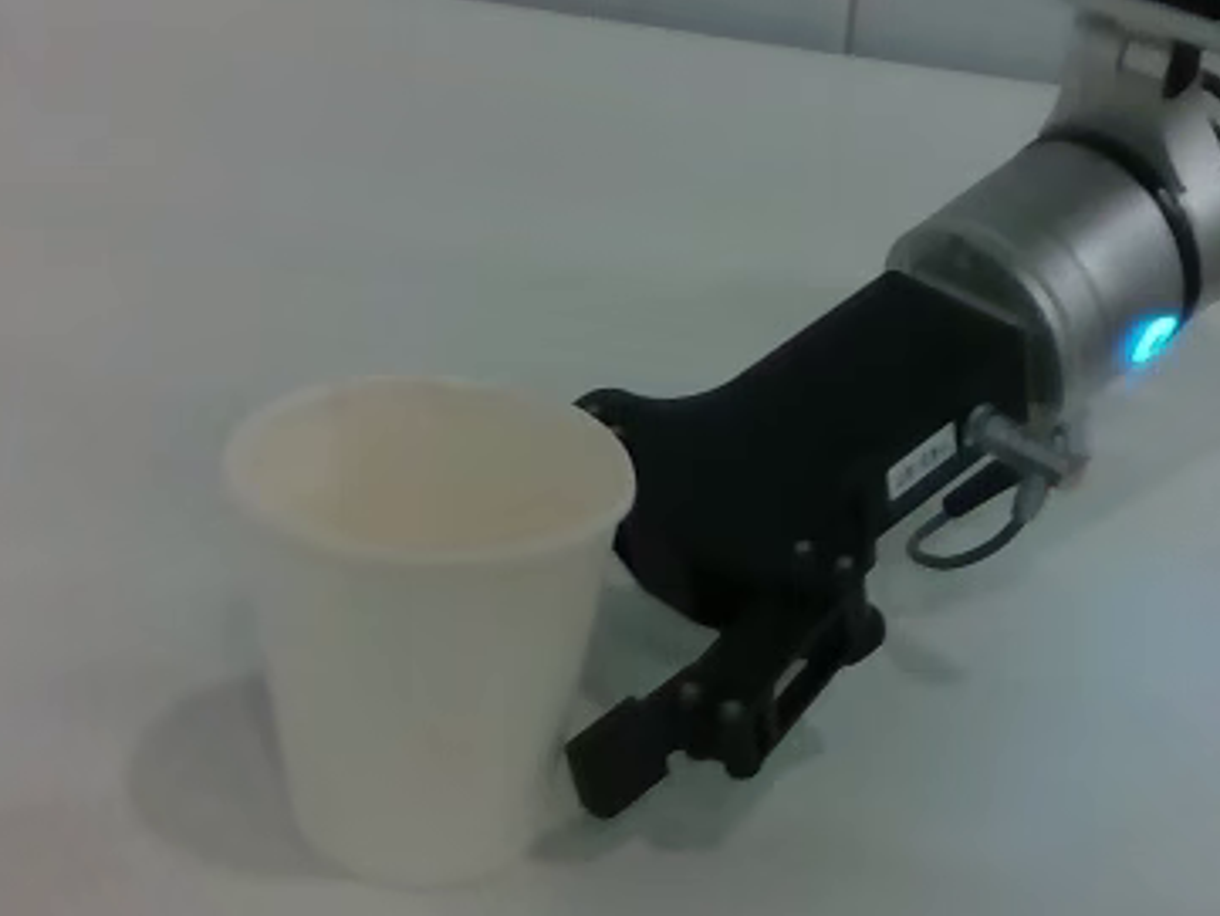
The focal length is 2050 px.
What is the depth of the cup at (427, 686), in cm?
40.3
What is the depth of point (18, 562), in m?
0.480
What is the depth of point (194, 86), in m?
0.757
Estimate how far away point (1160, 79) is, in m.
0.460
